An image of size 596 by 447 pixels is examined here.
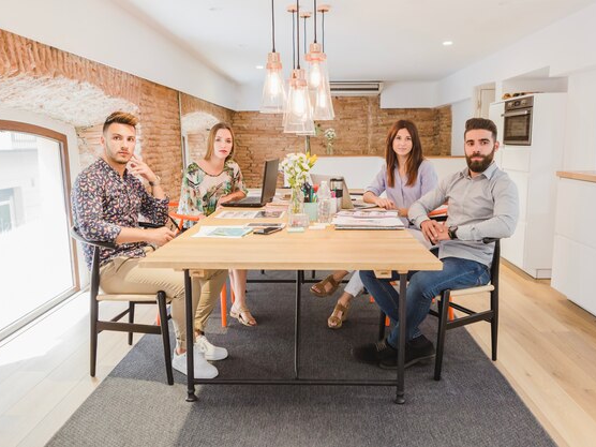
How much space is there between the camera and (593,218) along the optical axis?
3.40m

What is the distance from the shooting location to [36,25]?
10.0 ft

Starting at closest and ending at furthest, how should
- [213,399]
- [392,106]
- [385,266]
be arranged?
[385,266]
[213,399]
[392,106]

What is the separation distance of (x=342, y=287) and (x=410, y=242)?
1984mm

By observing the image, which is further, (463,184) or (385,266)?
(463,184)

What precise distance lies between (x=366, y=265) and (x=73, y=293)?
126 inches

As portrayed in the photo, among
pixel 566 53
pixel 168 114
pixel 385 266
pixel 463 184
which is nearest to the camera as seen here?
pixel 385 266

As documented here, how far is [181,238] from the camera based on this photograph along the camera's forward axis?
2453mm

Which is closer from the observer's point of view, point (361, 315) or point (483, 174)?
point (483, 174)

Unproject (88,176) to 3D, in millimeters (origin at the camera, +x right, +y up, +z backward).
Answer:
(-1079, 243, -2541)

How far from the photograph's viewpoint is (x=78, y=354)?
3014 millimetres

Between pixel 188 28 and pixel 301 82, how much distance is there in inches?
95.6

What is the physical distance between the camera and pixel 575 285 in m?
3.60

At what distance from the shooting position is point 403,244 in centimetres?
228

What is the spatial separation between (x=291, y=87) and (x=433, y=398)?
205cm

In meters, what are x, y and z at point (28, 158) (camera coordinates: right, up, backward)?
(-2.08, 0.51, -3.81)

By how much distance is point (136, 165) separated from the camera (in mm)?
2778

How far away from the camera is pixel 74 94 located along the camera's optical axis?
3.79 metres

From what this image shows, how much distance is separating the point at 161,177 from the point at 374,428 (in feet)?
13.6

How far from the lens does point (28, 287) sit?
12.4 feet

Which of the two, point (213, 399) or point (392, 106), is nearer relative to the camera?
point (213, 399)

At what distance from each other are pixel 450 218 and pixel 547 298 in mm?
1670

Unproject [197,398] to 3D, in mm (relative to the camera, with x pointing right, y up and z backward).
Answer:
(-495, -863, -2432)
